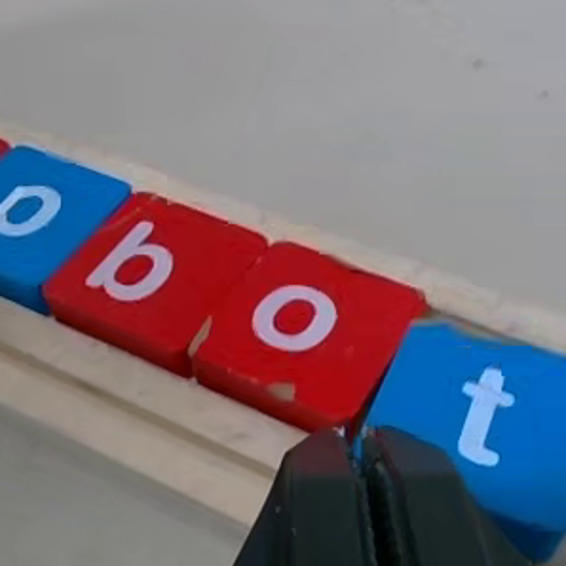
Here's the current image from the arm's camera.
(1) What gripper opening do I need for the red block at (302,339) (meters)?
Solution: Approximately 0.030 meters
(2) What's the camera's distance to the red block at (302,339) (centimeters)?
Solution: Approximately 12.6 centimeters
